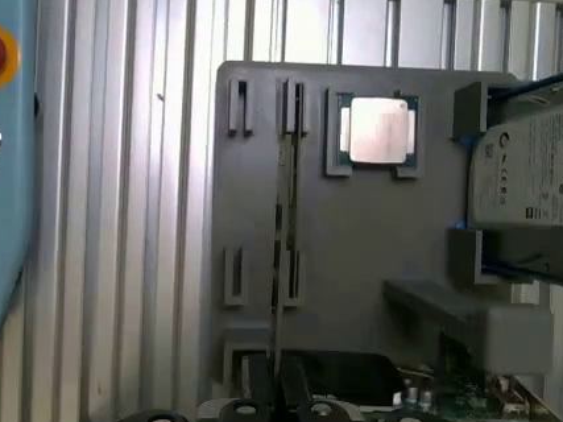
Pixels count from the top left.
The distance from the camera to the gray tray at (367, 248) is 35.9 cm.
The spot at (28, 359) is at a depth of 33.8 cm.
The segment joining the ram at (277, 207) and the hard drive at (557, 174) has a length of 16.1 cm.
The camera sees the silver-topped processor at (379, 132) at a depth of 34.5 cm.
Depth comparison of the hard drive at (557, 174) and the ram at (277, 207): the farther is the ram.
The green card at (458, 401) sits 30.0 cm from the camera.
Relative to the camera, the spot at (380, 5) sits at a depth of 36.5 cm.
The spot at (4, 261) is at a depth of 29.7 cm.
